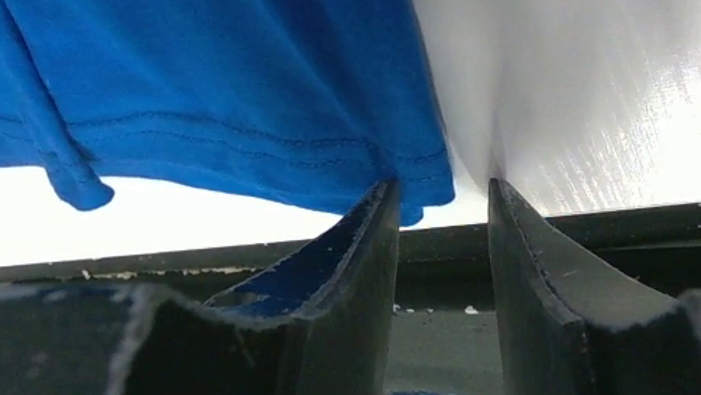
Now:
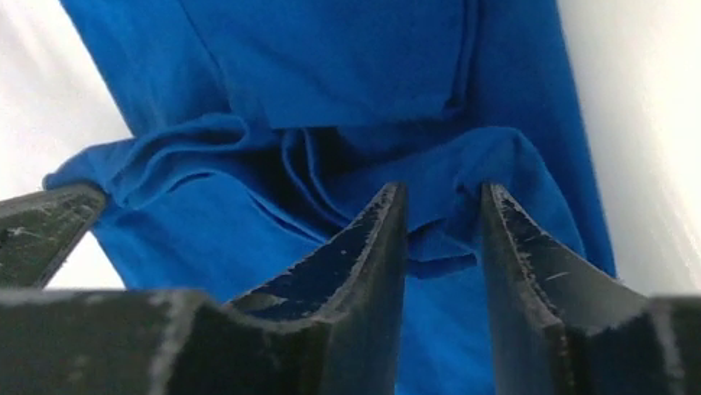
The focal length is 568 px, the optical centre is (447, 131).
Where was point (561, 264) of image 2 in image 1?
on the gripper
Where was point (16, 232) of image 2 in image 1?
out of view
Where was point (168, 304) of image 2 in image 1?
on the gripper
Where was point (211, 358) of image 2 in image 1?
on the gripper
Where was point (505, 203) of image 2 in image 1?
on the gripper
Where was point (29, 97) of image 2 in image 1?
out of view
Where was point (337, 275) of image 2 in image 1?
on the gripper
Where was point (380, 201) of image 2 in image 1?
on the gripper
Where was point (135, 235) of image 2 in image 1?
out of view
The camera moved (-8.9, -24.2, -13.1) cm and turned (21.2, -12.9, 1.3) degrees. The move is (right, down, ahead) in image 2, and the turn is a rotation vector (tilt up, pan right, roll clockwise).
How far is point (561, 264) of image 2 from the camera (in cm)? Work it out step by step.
Match in image 1: it moves with the camera, so can't triangulate
Depth by eye ~ 9.0 cm
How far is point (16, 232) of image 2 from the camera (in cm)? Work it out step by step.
Match in image 1: out of view, so can't triangulate
Depth by eye ~ 22.8 cm
